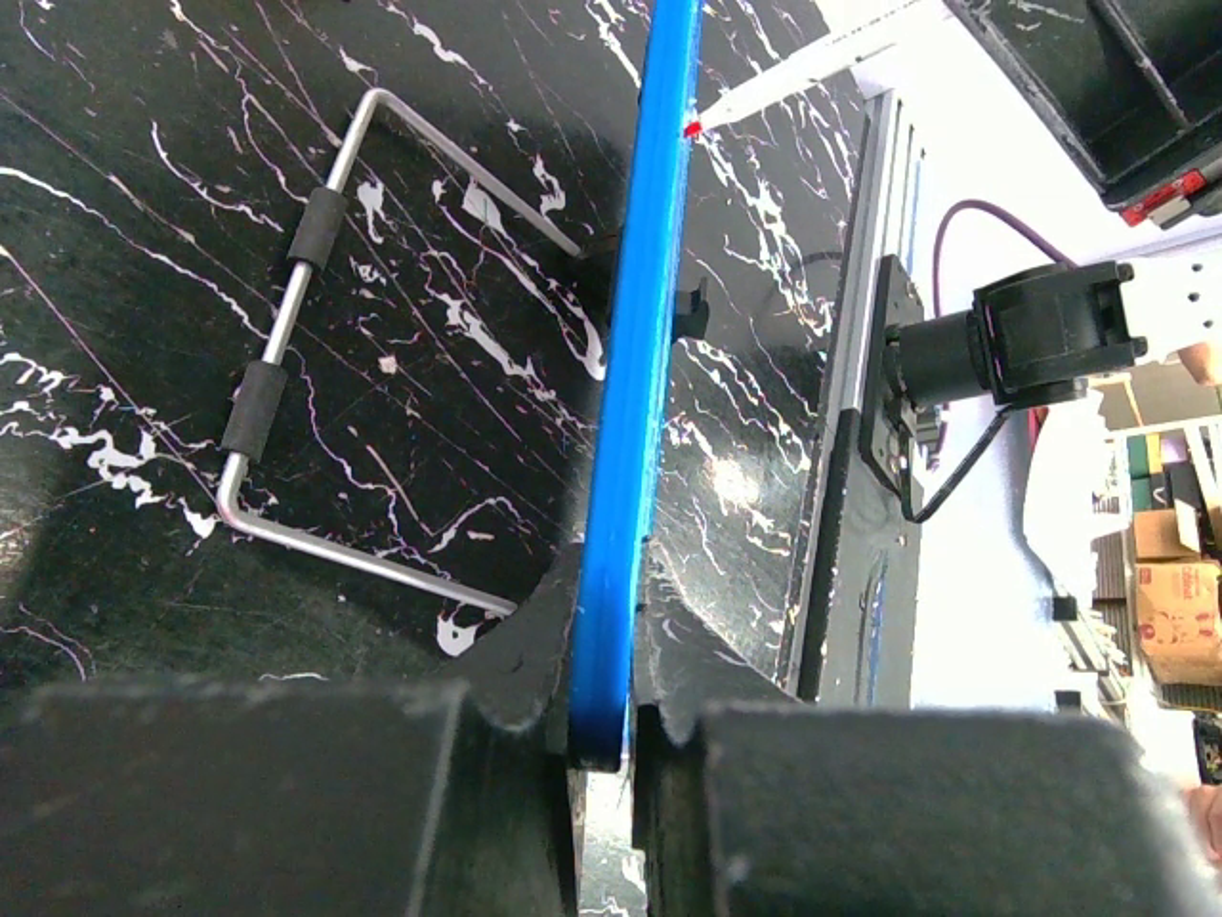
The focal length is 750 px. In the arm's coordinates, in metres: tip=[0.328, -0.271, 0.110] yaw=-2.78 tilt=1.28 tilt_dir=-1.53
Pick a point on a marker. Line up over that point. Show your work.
Marker: pixel (829, 56)
Where the gripper would land: (348, 593)
Offset right in the image ≈ 0.060 m
Offset up in the image ≈ 0.150 m
Image right, in the arm's axes = (cos(yaw), sin(yaw)) = (cos(-2.78), sin(-2.78)) = (-0.935, -0.354)
Image up, in the arm's axes = (-sin(yaw), cos(yaw)) = (0.354, -0.935)
Move = offset right × image right + offset up × image up = 0.060 × (-0.935, -0.354) + 0.150 × (0.354, -0.935) = (-0.003, -0.161) m
Target = tip + move = (0.328, -0.271) + (-0.003, -0.161) = (0.325, -0.432) m
Length of the move = √((-0.003)² + (-0.161)²) = 0.161 m
Lined up to begin with (within 0.02 m)? 0.161 ≥ 0.02, so no
